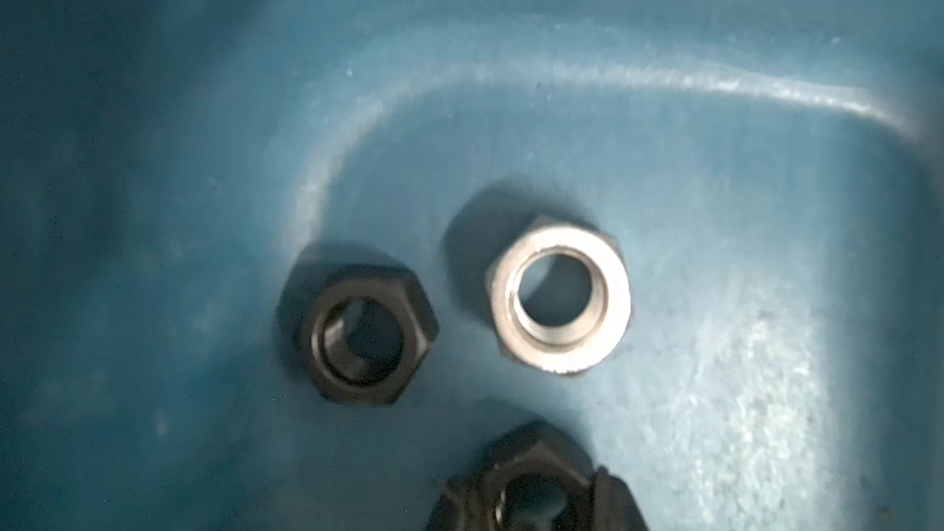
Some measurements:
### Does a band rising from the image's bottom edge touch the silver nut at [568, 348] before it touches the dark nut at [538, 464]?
No

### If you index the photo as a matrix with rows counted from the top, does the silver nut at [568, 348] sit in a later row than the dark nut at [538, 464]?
No

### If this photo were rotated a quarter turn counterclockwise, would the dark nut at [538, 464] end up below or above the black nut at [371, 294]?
Above

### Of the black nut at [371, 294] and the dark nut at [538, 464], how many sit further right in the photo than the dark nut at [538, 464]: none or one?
None

